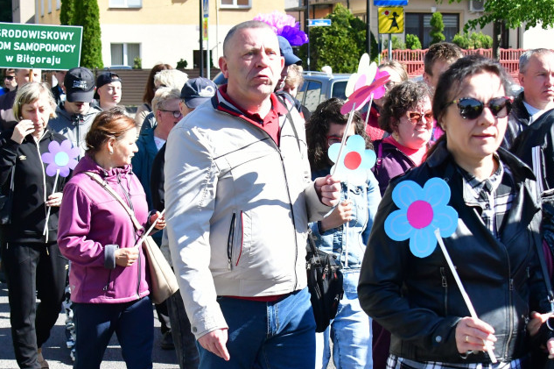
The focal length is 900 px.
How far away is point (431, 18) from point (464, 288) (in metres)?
44.9

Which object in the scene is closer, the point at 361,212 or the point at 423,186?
the point at 423,186

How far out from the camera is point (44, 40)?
36.2 feet

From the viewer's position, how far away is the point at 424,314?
270 centimetres

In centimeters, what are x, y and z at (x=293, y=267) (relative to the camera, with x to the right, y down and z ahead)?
(6, 32, 342)

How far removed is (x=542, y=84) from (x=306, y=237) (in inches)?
113

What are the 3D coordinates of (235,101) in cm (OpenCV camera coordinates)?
(-16, -31, 342)

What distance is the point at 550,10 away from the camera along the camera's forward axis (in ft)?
69.7

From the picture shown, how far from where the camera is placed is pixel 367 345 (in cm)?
443

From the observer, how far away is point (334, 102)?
15.8 feet

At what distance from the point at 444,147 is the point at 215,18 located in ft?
157

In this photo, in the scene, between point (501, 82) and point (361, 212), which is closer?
point (501, 82)

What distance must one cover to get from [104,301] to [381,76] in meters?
1.99

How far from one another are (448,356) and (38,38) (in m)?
9.29

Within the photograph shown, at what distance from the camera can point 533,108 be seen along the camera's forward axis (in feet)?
19.6

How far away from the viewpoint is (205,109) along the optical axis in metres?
3.43

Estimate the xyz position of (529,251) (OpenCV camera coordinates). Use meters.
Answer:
(0.79, 0.21, 2.81)

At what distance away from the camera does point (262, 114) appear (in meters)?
3.49

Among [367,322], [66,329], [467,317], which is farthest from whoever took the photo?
[66,329]

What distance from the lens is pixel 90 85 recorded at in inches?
275

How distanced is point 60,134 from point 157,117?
0.92 meters

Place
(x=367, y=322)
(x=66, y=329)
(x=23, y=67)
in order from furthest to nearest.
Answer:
(x=23, y=67) > (x=66, y=329) > (x=367, y=322)

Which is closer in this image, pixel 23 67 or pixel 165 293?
pixel 165 293
